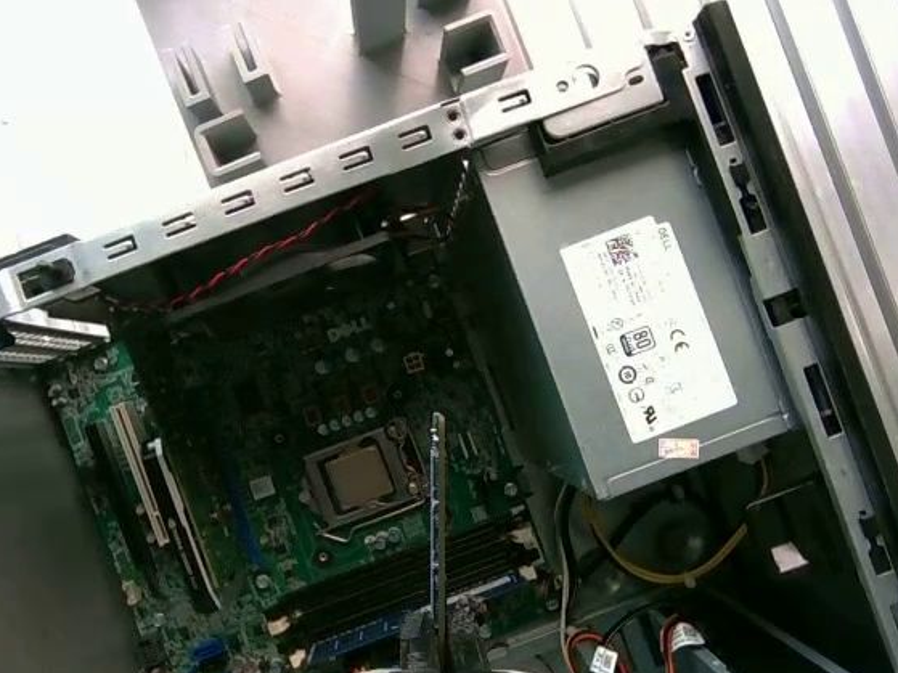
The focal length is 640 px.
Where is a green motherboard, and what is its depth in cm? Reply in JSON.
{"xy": [275, 421], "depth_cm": 37.8}
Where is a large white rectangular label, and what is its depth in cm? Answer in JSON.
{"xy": [638, 301], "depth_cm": 23.7}
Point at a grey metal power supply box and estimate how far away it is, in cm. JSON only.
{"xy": [643, 370], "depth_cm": 23.7}
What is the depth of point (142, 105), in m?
0.391
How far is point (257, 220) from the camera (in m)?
0.222
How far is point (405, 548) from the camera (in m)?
0.378
